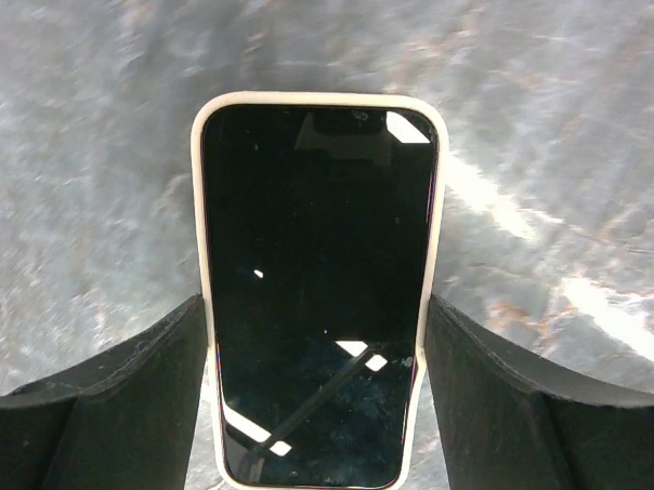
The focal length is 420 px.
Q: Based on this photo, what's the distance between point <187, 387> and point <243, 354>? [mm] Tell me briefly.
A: Straight-line distance, point <187, 387> to point <243, 354>: 32 mm.
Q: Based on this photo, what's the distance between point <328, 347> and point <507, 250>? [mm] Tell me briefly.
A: Straight-line distance, point <328, 347> to point <507, 250>: 70 mm.
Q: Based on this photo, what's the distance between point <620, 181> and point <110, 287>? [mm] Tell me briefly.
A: Straight-line distance, point <620, 181> to point <110, 287>: 177 mm.
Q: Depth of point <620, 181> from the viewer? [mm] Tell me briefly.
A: The depth of point <620, 181> is 137 mm.
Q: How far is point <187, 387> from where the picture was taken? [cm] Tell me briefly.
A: In camera coordinates, point <187, 387> has a depth of 11.7 cm.
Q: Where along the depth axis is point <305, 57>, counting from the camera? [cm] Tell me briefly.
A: In this image, the depth of point <305, 57> is roughly 12.4 cm.
